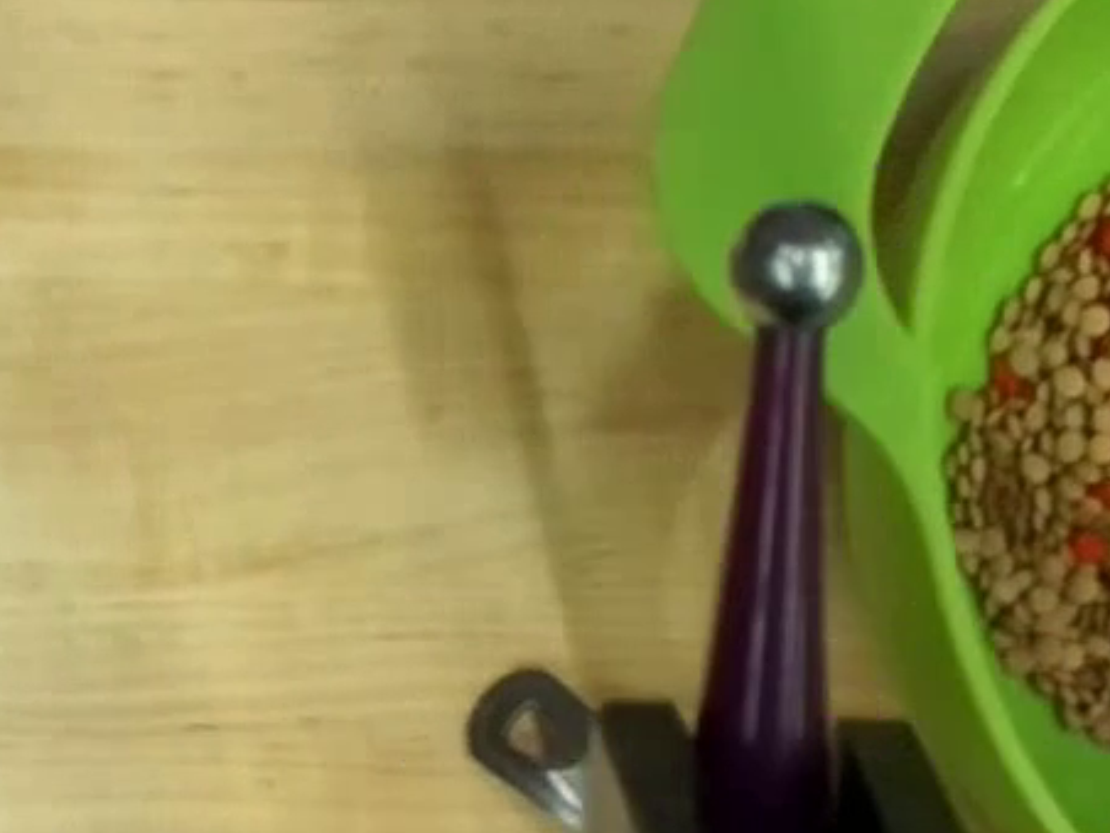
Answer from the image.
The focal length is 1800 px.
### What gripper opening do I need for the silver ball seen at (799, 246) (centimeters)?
1 centimeter

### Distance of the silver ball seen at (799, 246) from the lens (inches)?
6 inches

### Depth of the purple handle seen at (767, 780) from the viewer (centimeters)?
16 centimeters

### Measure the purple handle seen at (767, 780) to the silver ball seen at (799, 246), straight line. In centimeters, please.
5 centimeters

